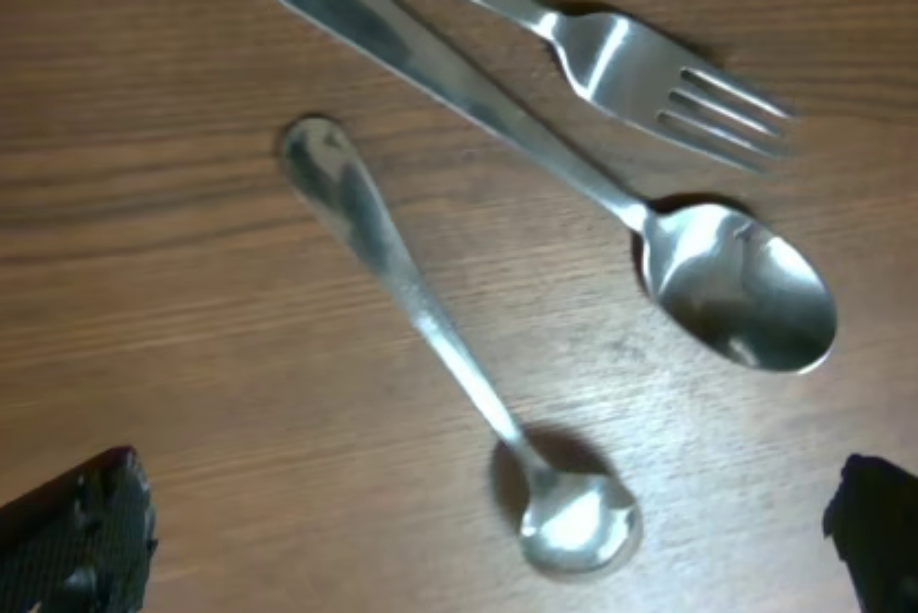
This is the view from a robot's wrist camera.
How much reach is still needed along the approach axis to get level with the fork at pixel (635, 73)? I need it in inches. -> 5.1
Find the left/right offset of the spoon at pixel (732, 282) relative to the tips of the gripper. I need it in inches. Count right as positive. -> +3.0
In this wrist-cam shot, is the fork at pixel (635, 73) right of the fingers? (yes/no) -> Yes
What is the depth value of the tablespoon at pixel (580, 524)? I need it in inches. -> 9.5
